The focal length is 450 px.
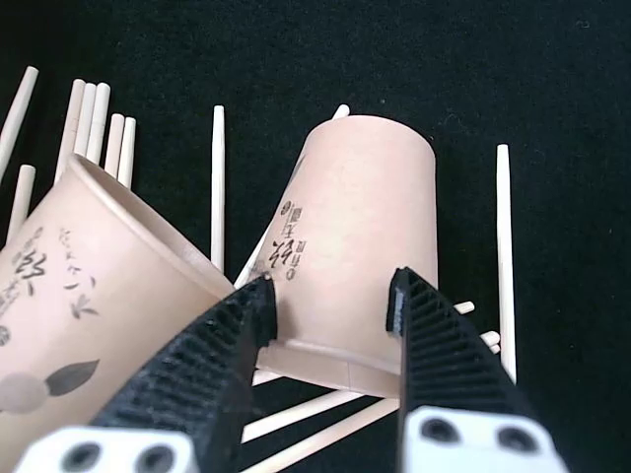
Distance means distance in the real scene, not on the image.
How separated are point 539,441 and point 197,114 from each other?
18.6 cm

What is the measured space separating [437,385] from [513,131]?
0.15m

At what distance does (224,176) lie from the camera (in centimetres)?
20.5

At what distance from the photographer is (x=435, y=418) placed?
81 millimetres

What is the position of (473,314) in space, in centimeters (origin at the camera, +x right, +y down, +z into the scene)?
(7.0, 3.6, 19.3)

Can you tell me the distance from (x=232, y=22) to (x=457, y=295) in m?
0.17

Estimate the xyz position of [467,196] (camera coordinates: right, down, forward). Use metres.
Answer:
(0.071, -0.016, 0.201)

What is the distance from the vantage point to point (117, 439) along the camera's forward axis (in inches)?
3.02

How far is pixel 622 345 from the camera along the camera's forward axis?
0.619 ft

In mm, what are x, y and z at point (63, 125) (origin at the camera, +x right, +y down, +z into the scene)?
(-116, -50, 211)

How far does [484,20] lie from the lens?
21.3 centimetres

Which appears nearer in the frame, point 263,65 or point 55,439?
point 55,439

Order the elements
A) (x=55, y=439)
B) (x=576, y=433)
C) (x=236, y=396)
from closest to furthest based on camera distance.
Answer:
(x=55, y=439) → (x=236, y=396) → (x=576, y=433)

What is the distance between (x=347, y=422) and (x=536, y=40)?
19.4 cm

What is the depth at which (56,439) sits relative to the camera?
3.00 inches

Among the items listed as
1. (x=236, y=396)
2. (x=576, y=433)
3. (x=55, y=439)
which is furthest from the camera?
(x=576, y=433)

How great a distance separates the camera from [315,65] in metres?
0.21

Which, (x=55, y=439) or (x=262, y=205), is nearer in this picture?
(x=55, y=439)

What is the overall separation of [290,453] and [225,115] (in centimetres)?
15.1

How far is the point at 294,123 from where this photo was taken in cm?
20.8

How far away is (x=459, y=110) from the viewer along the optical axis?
20.7 cm

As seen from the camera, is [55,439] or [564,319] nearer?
[55,439]

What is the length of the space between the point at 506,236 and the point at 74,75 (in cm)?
21.4
